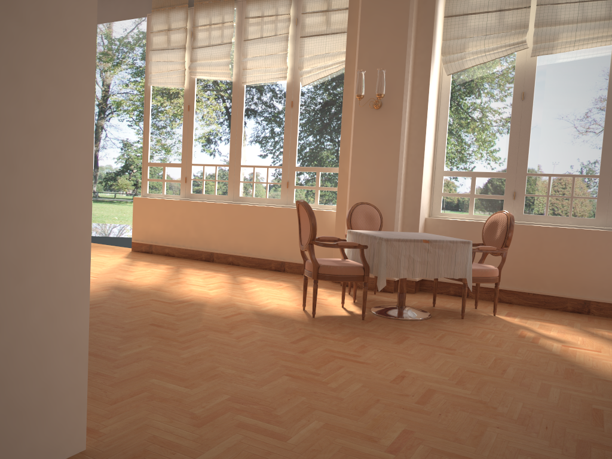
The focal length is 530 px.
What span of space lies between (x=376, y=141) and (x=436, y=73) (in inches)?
38.0

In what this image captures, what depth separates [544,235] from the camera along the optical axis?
5.12m

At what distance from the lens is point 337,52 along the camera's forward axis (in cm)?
621

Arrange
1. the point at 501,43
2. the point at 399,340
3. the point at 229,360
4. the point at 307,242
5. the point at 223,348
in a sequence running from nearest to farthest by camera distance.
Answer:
the point at 229,360
the point at 223,348
the point at 399,340
the point at 307,242
the point at 501,43

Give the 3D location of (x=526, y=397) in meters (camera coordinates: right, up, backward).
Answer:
(1.13, -0.83, -2.72)

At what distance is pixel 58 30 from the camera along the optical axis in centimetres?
169

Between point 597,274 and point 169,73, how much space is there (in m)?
5.91

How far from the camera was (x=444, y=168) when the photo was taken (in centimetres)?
571

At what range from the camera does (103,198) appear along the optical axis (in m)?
13.2

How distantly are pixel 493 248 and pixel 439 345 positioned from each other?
127 cm

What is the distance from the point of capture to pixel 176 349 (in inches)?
125

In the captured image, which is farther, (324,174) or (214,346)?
(324,174)

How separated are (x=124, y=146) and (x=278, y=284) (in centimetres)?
904

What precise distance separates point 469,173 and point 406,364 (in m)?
3.04

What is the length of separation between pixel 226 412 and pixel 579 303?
3969 mm

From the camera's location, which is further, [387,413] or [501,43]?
[501,43]

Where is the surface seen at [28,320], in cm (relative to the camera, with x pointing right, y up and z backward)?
(-88, -27, -169)

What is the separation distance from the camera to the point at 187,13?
23.9 ft

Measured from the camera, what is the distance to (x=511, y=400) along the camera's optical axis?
2.67 meters

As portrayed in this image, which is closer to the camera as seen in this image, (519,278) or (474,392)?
(474,392)

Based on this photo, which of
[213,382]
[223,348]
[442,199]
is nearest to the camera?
[213,382]

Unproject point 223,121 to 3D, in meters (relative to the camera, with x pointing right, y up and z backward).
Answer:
(-1.11, 1.53, -7.11)

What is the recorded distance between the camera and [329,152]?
638 cm
